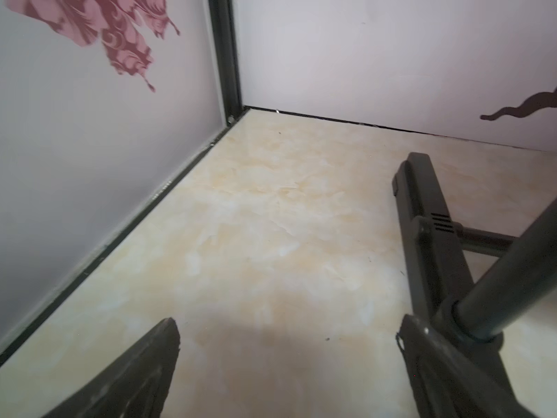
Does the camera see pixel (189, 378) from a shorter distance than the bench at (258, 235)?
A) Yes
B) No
A
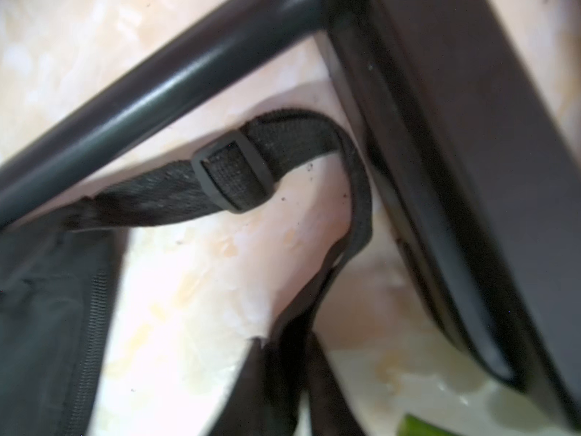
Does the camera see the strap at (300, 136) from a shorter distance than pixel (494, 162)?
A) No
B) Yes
A
